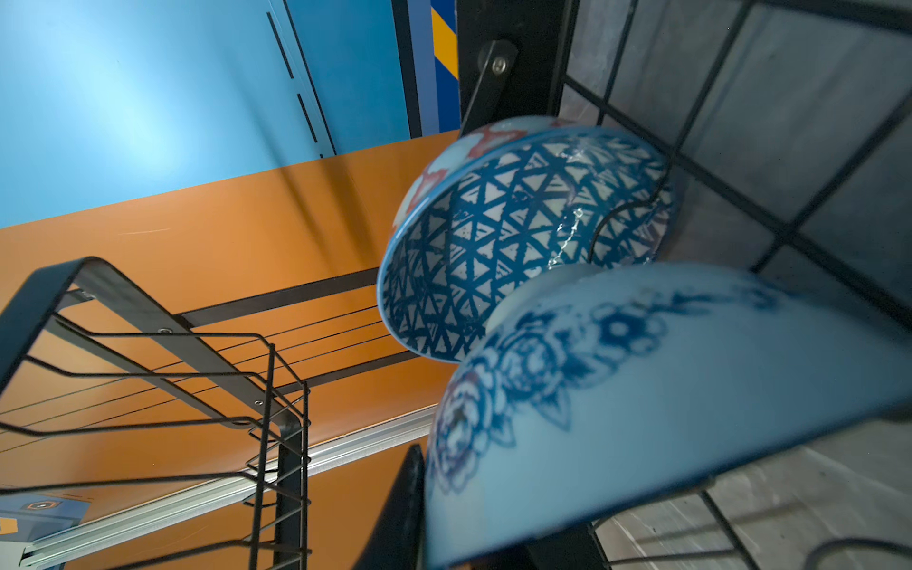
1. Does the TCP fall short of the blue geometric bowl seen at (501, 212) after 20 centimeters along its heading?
no
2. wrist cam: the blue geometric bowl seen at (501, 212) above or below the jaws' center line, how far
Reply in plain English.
The TCP, moving up or down in the tool frame to center on the blue geometric bowl seen at (501, 212), needs to go 4 centimeters up.
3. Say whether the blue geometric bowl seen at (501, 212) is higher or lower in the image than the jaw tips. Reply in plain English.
The blue geometric bowl seen at (501, 212) is higher in the image.
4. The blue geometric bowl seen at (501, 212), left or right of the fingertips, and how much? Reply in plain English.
I need to move sideways to line up with the blue geometric bowl seen at (501, 212), and the move is 3 centimeters right.
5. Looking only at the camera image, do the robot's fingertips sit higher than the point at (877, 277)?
No.
